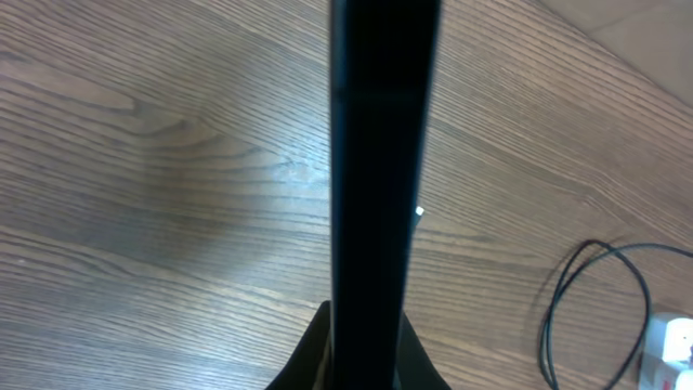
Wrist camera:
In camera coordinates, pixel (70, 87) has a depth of 26.5 cm.
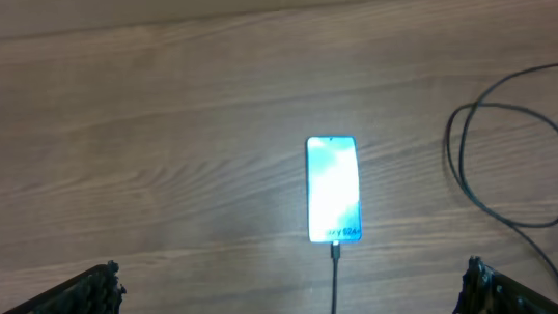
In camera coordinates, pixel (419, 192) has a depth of 50.8 cm.
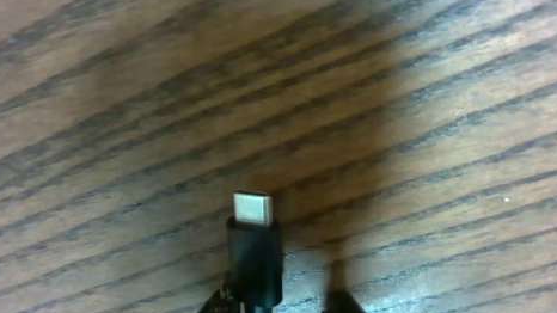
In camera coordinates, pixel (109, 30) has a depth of 7.9 cm.
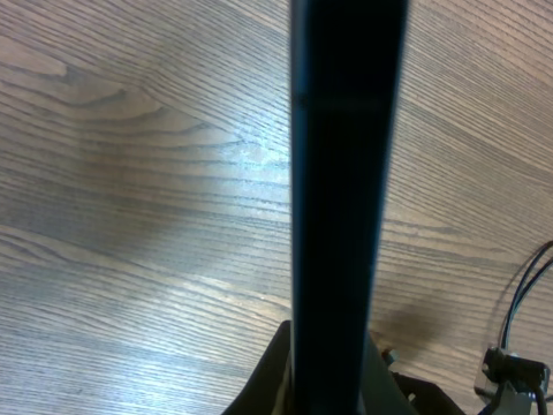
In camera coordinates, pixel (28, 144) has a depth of 27.9 cm.
